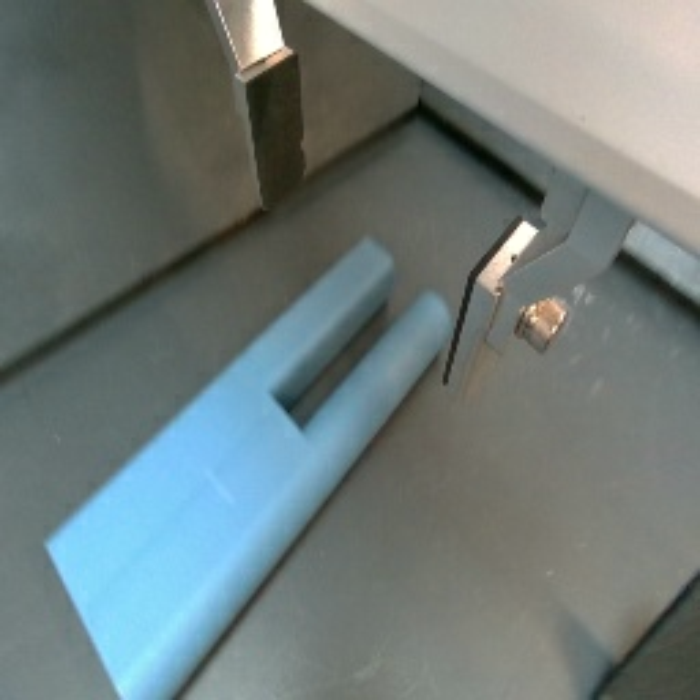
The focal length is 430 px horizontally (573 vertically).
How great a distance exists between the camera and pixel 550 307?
0.368ft

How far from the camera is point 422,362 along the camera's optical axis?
0.17m

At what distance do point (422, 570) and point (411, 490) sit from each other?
0.073 feet

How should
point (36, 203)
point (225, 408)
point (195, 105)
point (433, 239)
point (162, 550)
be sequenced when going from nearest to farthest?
point (162, 550) → point (225, 408) → point (36, 203) → point (195, 105) → point (433, 239)

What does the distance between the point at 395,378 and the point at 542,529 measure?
0.226 feet

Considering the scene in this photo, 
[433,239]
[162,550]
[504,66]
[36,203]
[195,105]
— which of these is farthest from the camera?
[433,239]

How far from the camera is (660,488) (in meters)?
0.17

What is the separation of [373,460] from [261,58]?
113 millimetres

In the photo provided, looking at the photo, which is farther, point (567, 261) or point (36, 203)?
point (36, 203)

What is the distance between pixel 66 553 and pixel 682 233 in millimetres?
157

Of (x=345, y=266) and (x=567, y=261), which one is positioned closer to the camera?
(x=567, y=261)

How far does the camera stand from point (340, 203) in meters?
0.24

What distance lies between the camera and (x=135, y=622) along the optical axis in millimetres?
119

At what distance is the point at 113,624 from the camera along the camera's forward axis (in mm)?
118

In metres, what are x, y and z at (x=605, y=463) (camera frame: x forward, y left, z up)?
(0.172, -0.107, -0.035)

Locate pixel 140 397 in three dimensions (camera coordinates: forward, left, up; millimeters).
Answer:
(176, 83, -15)

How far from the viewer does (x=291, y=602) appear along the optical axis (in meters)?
0.14

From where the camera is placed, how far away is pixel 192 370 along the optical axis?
18.4 centimetres

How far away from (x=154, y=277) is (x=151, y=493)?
93 mm

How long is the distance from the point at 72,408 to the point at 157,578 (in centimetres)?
8.0

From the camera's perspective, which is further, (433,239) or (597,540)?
(433,239)

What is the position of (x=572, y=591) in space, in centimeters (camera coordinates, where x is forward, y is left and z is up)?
(14.8, -8.1, -6.4)

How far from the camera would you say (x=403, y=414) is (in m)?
0.18
